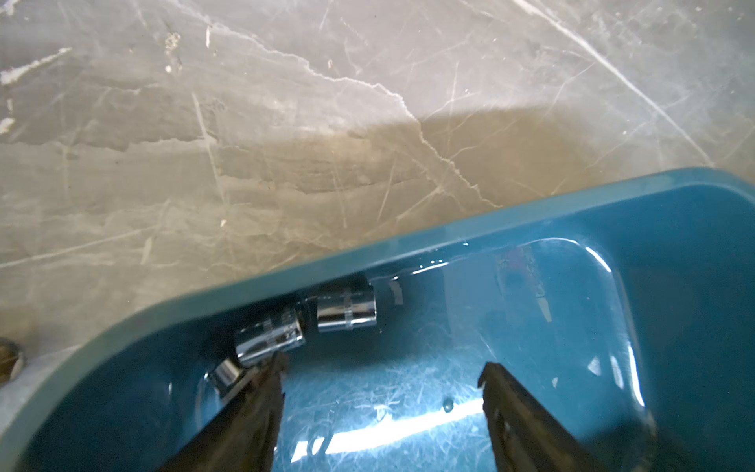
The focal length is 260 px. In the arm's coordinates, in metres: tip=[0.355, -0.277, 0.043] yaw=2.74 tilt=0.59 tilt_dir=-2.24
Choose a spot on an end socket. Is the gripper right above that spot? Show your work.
End socket: at (346, 313)
Going straight down, the gripper lands at: (368, 348)
Offset right in the image ≈ -0.011 m
Offset up in the image ≈ 0.018 m
Image right, in the arm's axes = (cos(yaw), sin(yaw)) = (cos(2.74), sin(2.74)) = (-0.920, 0.391)
Image up, in the arm's axes = (-sin(yaw), cos(yaw)) = (-0.391, -0.920)
Move = offset right × image right + offset up × image up = -0.011 × (-0.920, 0.391) + 0.018 × (-0.391, -0.920) = (0.003, -0.021) m
New position = tip + move = (0.355, -0.277) + (0.003, -0.021) = (0.358, -0.298) m
Length of the move = √(0.003² + (-0.021)²) = 0.021 m
Lined up (within 0.02 m)? 0.021 ≥ 0.02, so no
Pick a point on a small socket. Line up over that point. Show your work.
Small socket: at (227, 374)
Going straight down, the gripper lands at: (368, 348)
Offset right in the image ≈ -0.057 m
Offset up in the image ≈ -0.002 m
Image right, in the arm's axes = (cos(yaw), sin(yaw)) = (cos(2.74), sin(2.74)) = (-0.920, 0.391)
Image up, in the arm's axes = (-sin(yaw), cos(yaw)) = (-0.391, -0.920)
Move = offset right × image right + offset up × image up = -0.057 × (-0.920, 0.391) + (-0.002) × (-0.391, -0.920) = (0.053, -0.020) m
New position = tip + move = (0.355, -0.277) + (0.053, -0.020) = (0.408, -0.297) m
Length of the move = √(0.053² + (-0.020)²) = 0.057 m
Lined up already (within 0.02 m)? 0.057 ≥ 0.02, so no
